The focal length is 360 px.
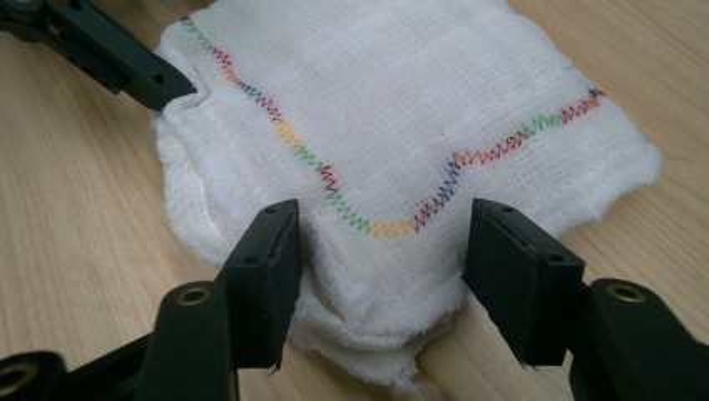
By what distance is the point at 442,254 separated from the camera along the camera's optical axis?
92 millimetres

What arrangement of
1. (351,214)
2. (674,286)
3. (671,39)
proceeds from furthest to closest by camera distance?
1. (671,39)
2. (674,286)
3. (351,214)

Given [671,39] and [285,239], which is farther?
[671,39]

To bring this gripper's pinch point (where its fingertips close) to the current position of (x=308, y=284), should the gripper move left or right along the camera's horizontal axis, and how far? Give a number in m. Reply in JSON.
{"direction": "left", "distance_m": 0.020}

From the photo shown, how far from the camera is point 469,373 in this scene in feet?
0.339

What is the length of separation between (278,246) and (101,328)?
0.075 m

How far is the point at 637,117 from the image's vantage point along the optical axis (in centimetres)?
14.4

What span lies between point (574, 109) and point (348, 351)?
93 millimetres

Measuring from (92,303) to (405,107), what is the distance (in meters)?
0.111

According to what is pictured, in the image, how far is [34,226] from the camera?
12.1 cm

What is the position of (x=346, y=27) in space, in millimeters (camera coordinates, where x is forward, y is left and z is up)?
(116, 2, 55)

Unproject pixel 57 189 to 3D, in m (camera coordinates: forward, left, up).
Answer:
(0.127, 0.104, 0.004)

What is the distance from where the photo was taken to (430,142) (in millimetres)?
99

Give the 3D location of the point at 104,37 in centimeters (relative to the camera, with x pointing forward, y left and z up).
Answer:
(10.7, 7.4, 4.8)

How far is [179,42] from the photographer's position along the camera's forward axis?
0.122m

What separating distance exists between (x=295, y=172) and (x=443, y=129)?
0.139ft

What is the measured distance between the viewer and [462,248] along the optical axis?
0.307 ft

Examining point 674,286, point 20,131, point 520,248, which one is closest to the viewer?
point 520,248

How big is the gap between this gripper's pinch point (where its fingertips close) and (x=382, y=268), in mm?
16

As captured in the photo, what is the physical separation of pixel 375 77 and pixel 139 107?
0.098m

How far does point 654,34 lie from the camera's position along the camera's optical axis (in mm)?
165

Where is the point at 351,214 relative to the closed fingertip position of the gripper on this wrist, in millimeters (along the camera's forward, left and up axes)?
(-18, 9, 3)

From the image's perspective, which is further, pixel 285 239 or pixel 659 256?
pixel 659 256

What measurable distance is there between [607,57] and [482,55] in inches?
3.60

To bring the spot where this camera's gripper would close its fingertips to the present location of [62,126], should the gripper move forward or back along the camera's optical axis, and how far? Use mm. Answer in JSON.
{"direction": "forward", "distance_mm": 26}

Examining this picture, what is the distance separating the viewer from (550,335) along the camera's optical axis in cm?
6.8

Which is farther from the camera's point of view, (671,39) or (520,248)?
(671,39)
